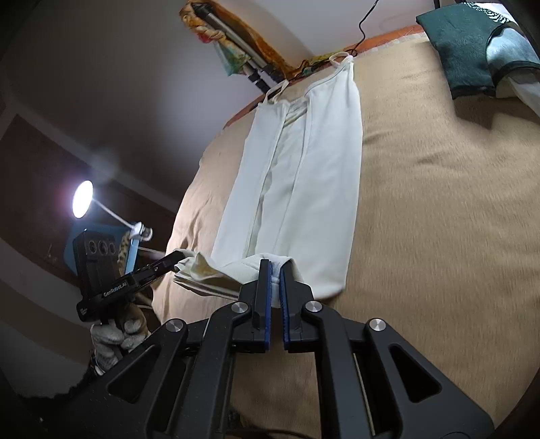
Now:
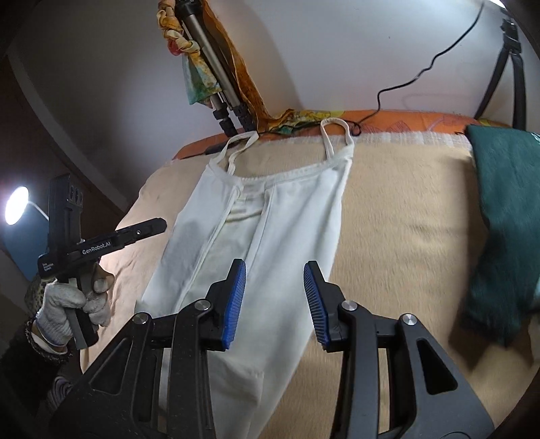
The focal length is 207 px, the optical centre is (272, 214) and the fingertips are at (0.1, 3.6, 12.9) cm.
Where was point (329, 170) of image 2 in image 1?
[341, 71]
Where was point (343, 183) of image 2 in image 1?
[351, 73]
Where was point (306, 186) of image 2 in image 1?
[330, 84]
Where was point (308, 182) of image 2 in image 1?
[331, 82]
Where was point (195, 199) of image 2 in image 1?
[256, 127]
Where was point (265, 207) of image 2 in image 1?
[308, 104]
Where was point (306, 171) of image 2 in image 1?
[328, 78]
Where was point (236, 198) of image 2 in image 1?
[287, 112]
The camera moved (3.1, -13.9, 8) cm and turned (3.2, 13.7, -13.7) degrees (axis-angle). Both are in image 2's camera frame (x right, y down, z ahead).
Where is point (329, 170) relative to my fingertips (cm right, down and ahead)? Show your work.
In image 1: (341, 71)
Lens distortion: too large to triangulate
Depth by eye ~ 21.3 cm
Right of the camera ~ 6.1 cm
Down from the camera ~ -4.7 cm
From the fingertips = (right, down, depth) - fingertips = (6.1, -4.7, 21.3) - (0.1, 3.6, 12.9) = (6.0, -8.3, 8.4) cm
Between the fingers? no
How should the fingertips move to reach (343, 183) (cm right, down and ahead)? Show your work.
In image 1: (351, 73)
Lens distortion: too large to triangulate
Depth by eye ~ 19.6 cm
Right of the camera ~ 7.0 cm
Down from the camera ~ -3.1 cm
From the fingertips = (right, down, depth) - fingertips = (7.0, -3.1, 19.6) - (0.1, 3.6, 12.9) = (6.9, -6.7, 6.7) cm
Between the fingers? no
